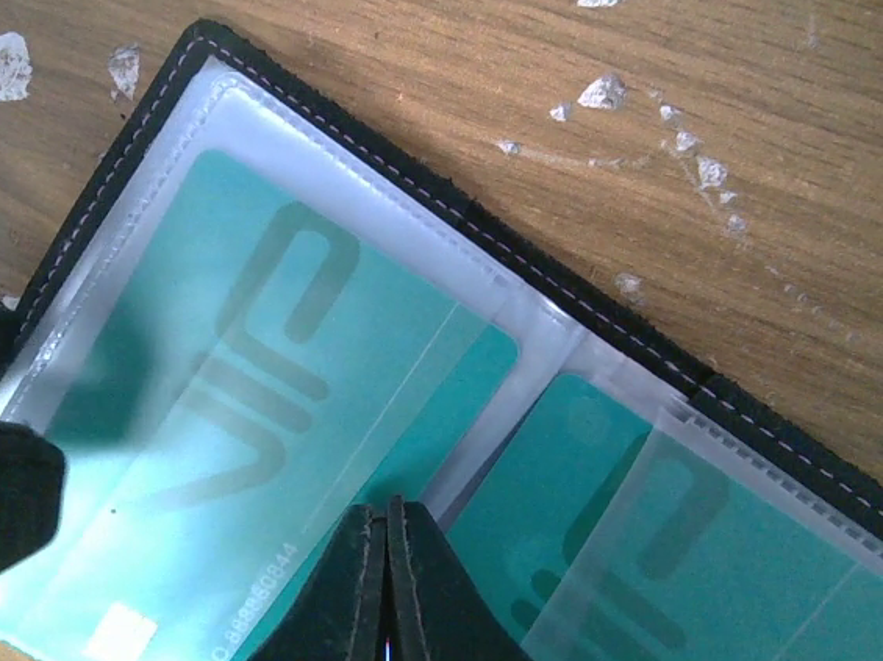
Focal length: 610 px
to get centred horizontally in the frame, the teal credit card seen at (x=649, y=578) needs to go left.
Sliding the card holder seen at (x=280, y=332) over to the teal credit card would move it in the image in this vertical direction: down.
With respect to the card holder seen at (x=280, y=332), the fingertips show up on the right side of the frame.
